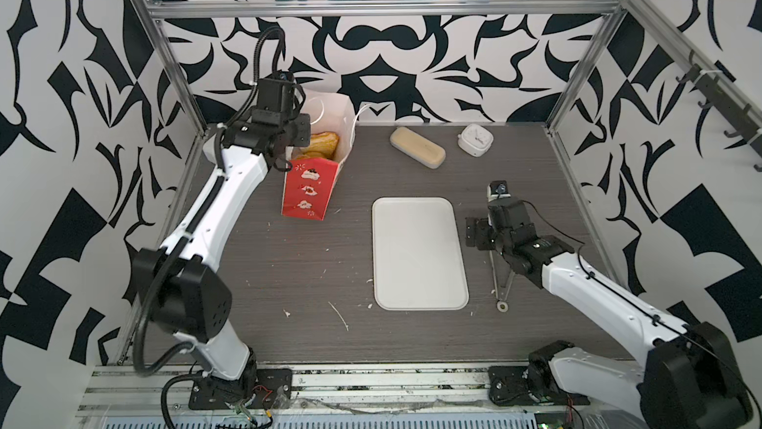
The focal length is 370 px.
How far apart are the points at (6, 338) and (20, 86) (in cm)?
40.0
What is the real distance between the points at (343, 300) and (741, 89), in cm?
87.4
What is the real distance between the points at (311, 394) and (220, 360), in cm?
26.3
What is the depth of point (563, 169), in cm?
116.7
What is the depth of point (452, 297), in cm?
86.2
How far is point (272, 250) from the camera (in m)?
0.965
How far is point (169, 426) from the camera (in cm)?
68.7
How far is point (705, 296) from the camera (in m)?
0.717
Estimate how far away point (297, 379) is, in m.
0.763
